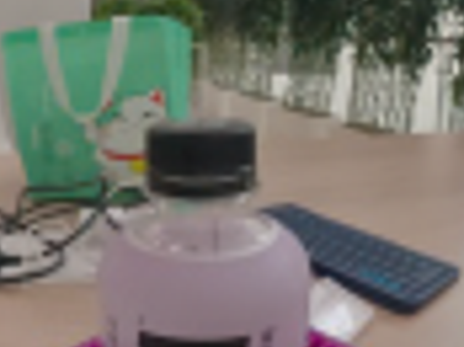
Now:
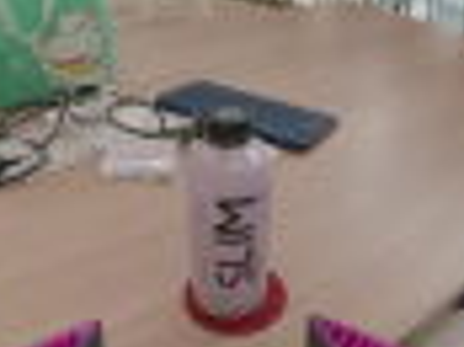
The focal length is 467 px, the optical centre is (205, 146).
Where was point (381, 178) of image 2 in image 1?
out of view
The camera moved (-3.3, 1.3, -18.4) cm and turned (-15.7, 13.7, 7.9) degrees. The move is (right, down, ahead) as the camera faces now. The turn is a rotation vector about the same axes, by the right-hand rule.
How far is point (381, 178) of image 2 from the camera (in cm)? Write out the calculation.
In image 1: out of view, so can't triangulate
Estimated depth ≈ 55.9 cm
